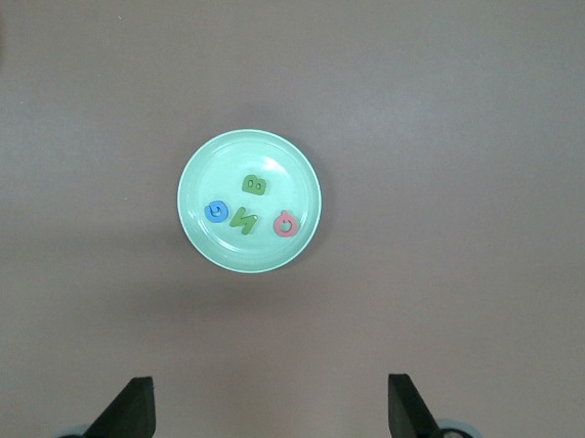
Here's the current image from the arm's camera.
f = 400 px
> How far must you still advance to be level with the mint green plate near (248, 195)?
415 millimeters
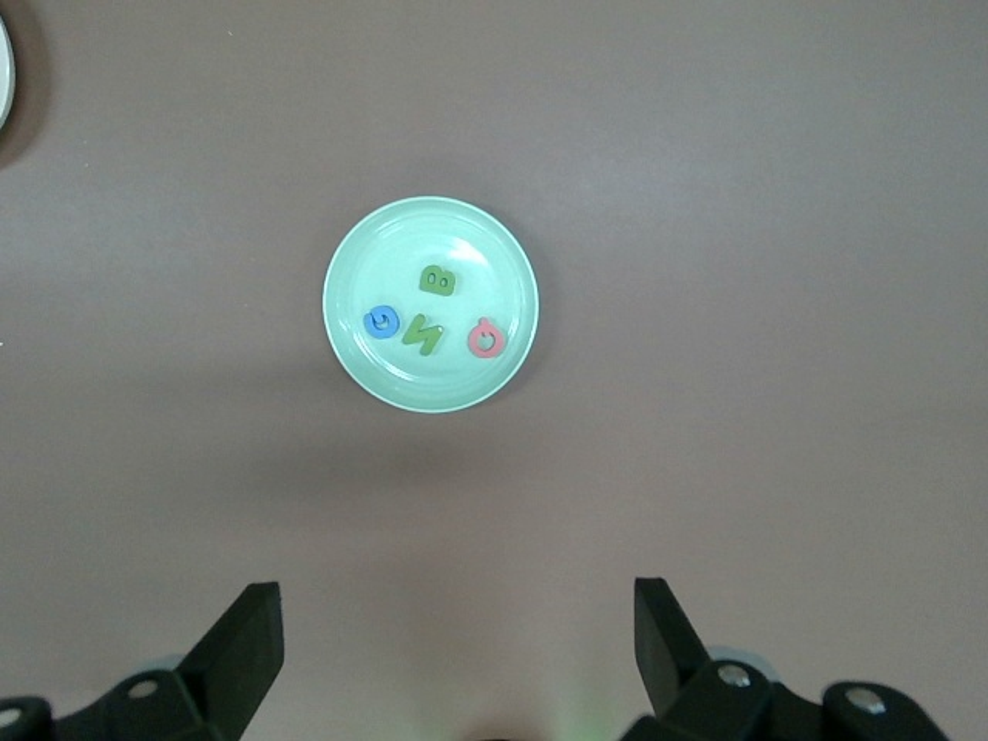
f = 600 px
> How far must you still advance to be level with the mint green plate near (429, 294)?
418 millimeters
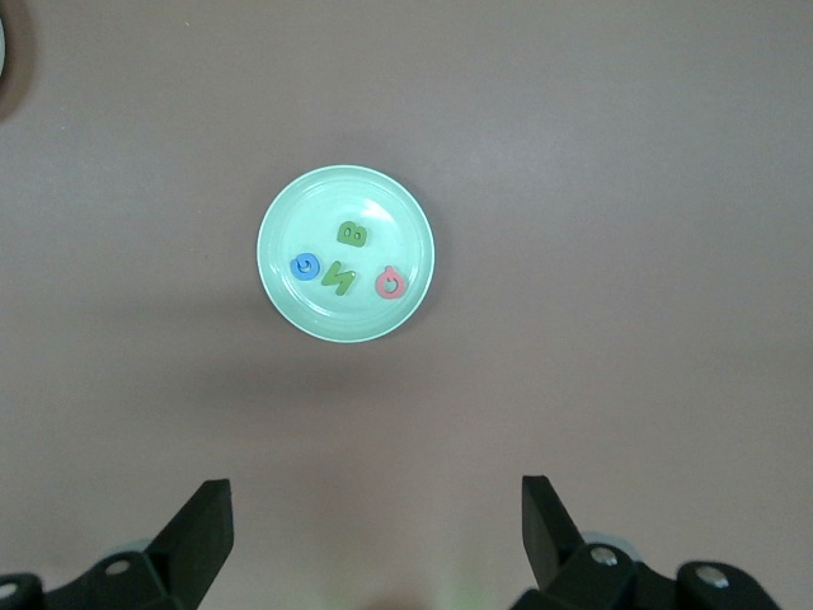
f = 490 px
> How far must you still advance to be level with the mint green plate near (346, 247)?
419 millimeters
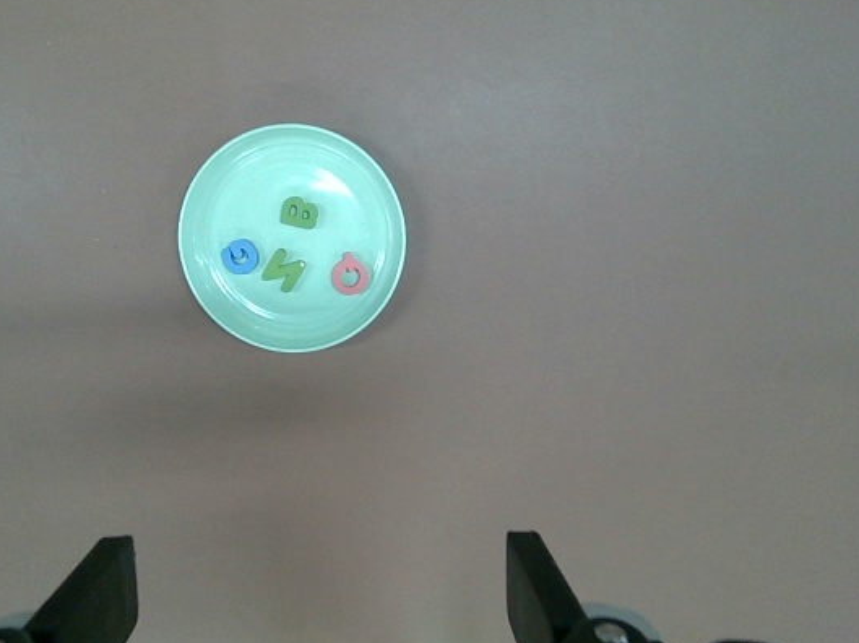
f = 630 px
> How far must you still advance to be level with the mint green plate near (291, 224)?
416 millimeters
